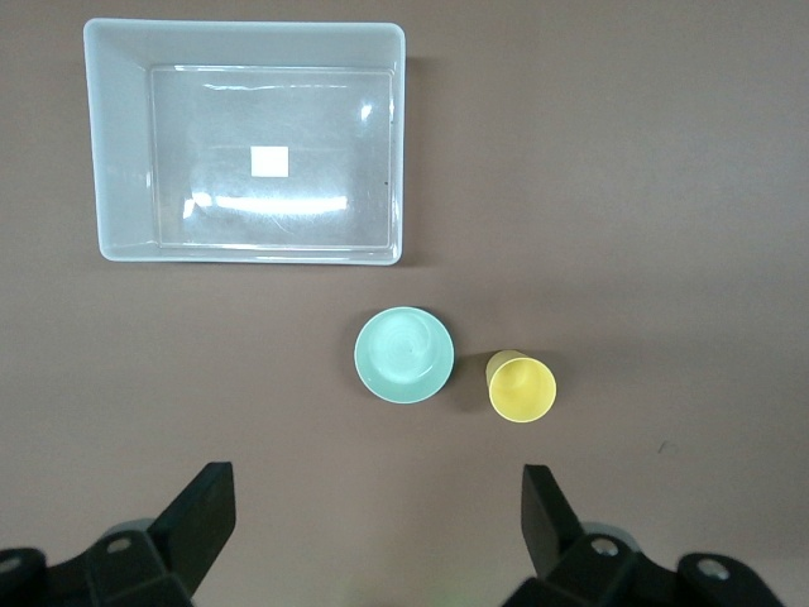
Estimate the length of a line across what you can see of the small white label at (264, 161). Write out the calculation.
Real size ≈ 4.4 cm
Edge pixels: (252, 161), (287, 161)
Size in pixels = 287 - 252 = 35 px
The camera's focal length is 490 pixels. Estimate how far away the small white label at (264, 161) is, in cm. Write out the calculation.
Depth = focal length × real size / size in pixels = 490 × 4.4 / 35 = 61.6 cm
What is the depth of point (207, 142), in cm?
59.6
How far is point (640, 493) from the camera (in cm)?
66.7
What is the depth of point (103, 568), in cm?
9.7
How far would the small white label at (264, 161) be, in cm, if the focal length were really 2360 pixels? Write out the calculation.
Depth = focal length × real size / size in pixels = 2360 × 4.4 / 35 = 296.7 cm
